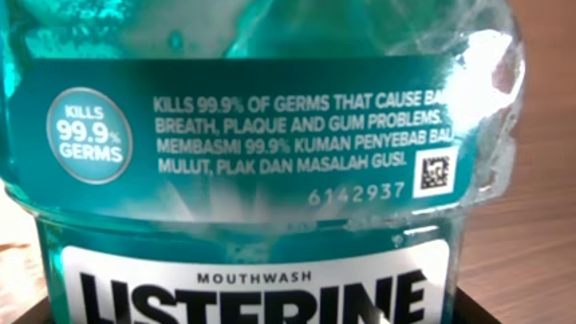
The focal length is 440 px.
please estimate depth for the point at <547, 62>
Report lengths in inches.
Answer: 12.5
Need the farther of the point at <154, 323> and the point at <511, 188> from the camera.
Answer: point at <511, 188>
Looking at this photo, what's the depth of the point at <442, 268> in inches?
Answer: 2.5
